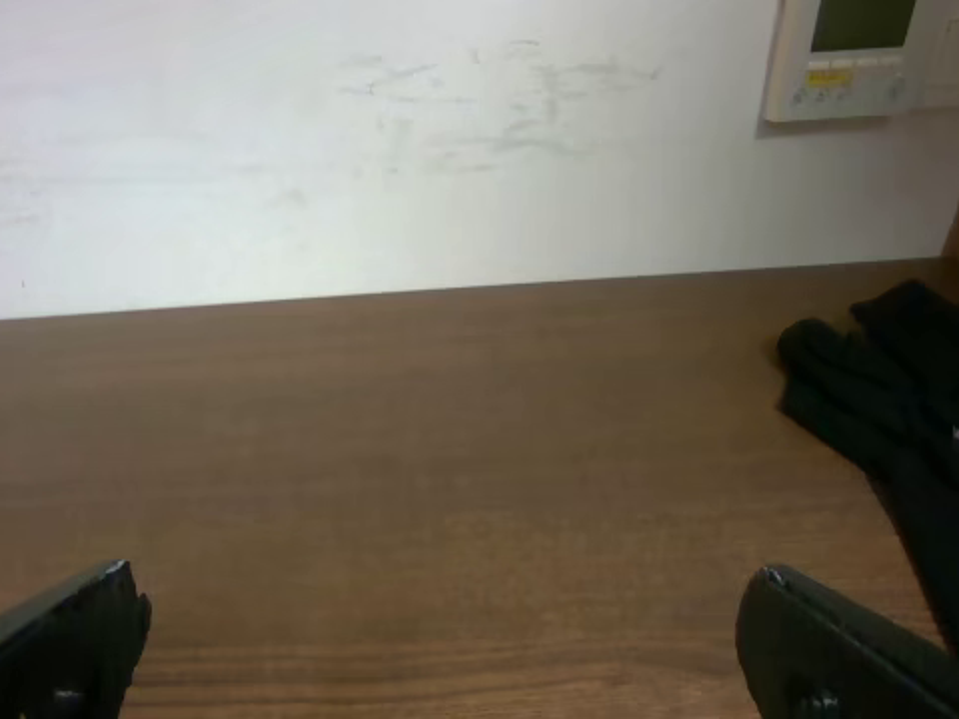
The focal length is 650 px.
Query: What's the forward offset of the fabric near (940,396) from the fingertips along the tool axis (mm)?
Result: Approximately 291 mm.
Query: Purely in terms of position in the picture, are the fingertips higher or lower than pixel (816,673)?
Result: Higher.
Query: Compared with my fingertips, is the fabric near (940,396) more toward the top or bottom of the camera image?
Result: Top.
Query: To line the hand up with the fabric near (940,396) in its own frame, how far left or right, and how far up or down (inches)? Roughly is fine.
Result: Right by 12 in / down by 5 in.
